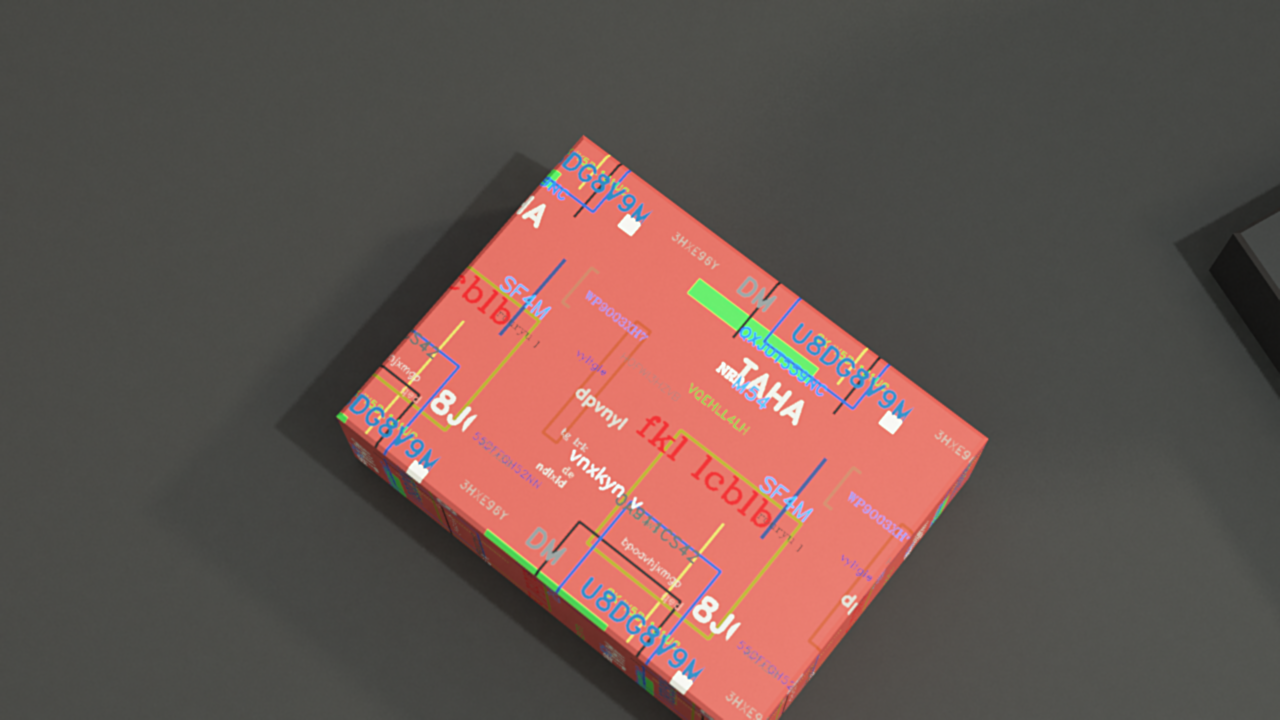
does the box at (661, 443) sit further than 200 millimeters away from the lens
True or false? true
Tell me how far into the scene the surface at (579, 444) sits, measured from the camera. ~396 millimeters
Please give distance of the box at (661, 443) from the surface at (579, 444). ~14 millimeters
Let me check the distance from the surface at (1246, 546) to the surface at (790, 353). ~90 millimeters
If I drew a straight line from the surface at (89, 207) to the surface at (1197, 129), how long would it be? ~207 millimeters
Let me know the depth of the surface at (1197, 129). ~443 millimeters
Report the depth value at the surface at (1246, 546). ~419 millimeters
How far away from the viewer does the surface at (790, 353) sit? ~401 millimeters
